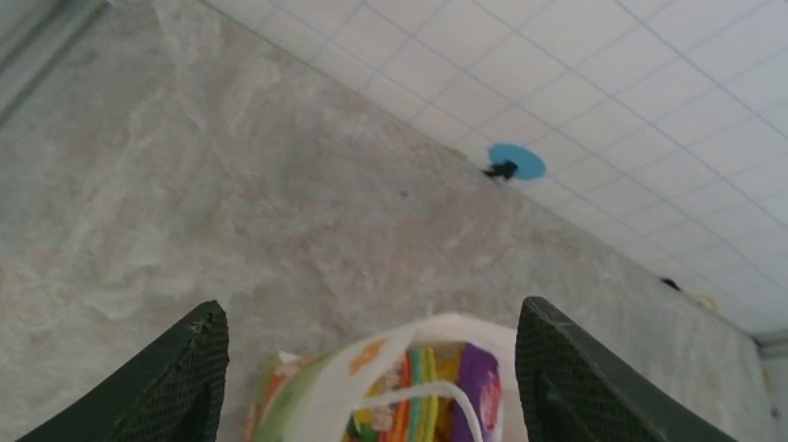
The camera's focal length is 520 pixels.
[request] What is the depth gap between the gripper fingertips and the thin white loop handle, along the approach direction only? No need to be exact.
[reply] 10cm
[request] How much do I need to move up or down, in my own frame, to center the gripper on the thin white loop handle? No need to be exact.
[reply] Down 15cm
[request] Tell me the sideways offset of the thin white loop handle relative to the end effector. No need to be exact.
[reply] Right 3cm
